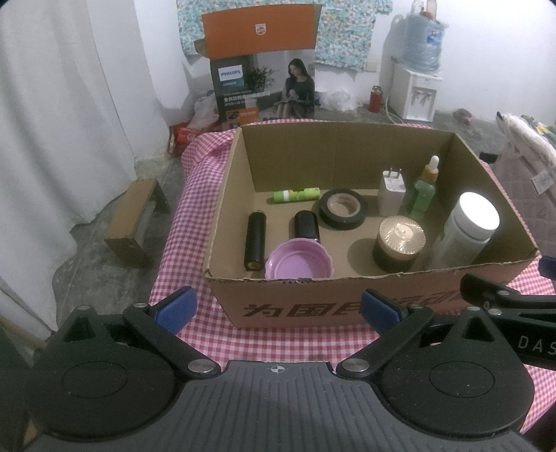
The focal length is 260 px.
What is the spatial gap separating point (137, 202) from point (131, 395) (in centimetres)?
86.2

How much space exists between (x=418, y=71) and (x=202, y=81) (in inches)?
54.14

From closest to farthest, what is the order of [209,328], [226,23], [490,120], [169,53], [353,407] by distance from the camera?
[353,407] < [209,328] < [226,23] < [169,53] < [490,120]

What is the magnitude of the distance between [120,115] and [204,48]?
0.619 metres

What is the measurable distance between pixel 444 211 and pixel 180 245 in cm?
36.4

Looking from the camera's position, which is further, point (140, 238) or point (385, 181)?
point (140, 238)

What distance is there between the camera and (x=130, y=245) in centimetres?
71.7

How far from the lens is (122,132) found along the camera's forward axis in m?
1.103

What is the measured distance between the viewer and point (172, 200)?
3.365 ft

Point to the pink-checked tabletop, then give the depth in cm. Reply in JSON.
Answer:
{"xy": [194, 195], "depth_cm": 35.8}

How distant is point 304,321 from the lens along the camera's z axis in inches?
8.59

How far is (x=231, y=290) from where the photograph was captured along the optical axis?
0.167m

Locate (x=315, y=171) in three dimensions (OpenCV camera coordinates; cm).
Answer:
(4.6, -7.2, 32.8)

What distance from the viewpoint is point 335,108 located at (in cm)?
149.3

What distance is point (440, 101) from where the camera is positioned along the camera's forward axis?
145.4cm

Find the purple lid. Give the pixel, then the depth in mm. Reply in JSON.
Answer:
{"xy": [299, 260], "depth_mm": 265}

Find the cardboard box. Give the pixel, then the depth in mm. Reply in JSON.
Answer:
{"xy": [347, 306], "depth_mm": 191}

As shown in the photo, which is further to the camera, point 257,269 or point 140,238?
point 140,238

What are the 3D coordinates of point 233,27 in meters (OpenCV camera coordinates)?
(-0.162, -0.719, 0.720)

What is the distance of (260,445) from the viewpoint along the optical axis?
3.6 centimetres
